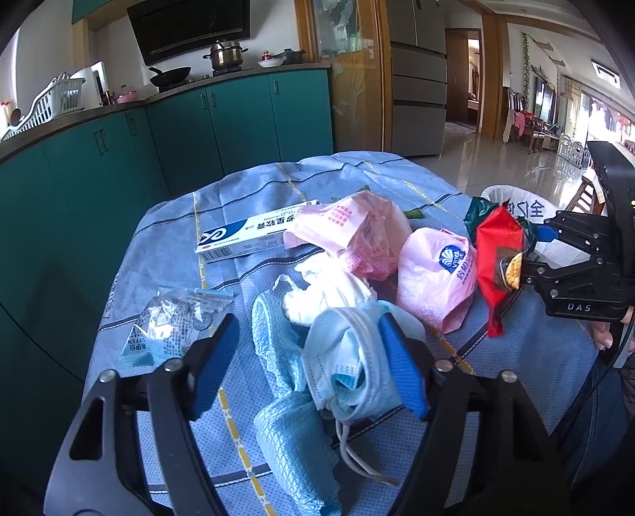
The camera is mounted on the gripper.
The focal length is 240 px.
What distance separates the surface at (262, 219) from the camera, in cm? roughly 25.2 centimetres
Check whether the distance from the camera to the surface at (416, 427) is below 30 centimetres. yes
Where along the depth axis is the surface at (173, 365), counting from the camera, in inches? roughly 2.7 inches
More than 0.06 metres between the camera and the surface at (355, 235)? yes
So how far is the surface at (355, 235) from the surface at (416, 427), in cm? roughly 12.9 centimetres
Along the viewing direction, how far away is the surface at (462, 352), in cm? roughly 14.3 centimetres
